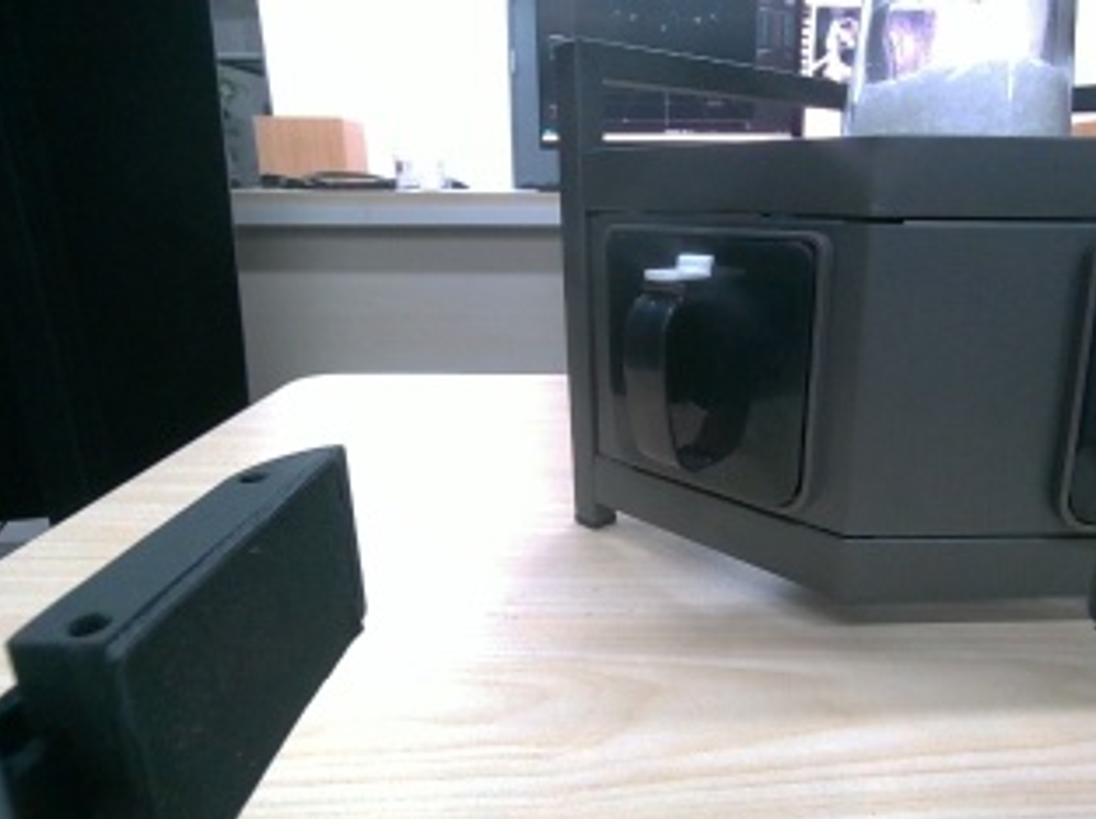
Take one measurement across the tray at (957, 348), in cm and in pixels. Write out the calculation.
True size: about 13.3 cm
Edges: (935, 607), (990, 138)
Apparent size = sqrt((990 - 935)^2 + (607 - 138)^2) = 472 px
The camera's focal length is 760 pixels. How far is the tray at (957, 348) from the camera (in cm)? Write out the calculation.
Depth = focal length * true size / apparent size = 760 * 13.3 / 472 = 21.4 cm
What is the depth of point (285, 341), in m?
1.625
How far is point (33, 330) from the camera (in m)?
1.179
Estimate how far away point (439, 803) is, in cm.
17.2
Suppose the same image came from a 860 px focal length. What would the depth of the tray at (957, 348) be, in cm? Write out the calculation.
Depth = focal length * true size / apparent size = 860 * 13.3 / 472 = 24.2 cm
